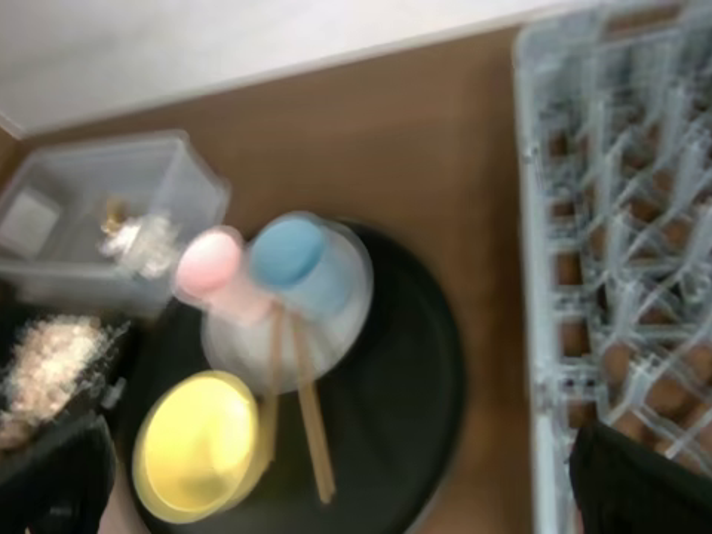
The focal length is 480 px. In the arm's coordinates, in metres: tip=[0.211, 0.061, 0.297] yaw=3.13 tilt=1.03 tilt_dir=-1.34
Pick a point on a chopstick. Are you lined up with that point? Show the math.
Chopstick: at (306, 373)
Where the gripper would land, going straight down: (504, 531)
Offset right in the picture ≈ -0.161 m
Offset up in the picture ≈ 0.136 m
Picture right, in the arm's axes = (cos(yaw), sin(yaw)) = (cos(3.13), sin(3.13)) = (-1.000, 0.012)
Picture up, in the arm's axes = (-sin(yaw), cos(yaw)) = (-0.012, -1.000)
Move = offset right × picture right + offset up × picture up = -0.161 × (-1.000, 0.012) + 0.136 × (-0.012, -1.000) = (0.159, -0.138) m
Goal = tip + move = (0.211, 0.061) + (0.159, -0.138) = (0.370, -0.077) m
Distance to move = √(0.159² + (-0.138)²) = 0.211 m
Lined up (within 0.02 m)? 0.211 ≥ 0.02, so no
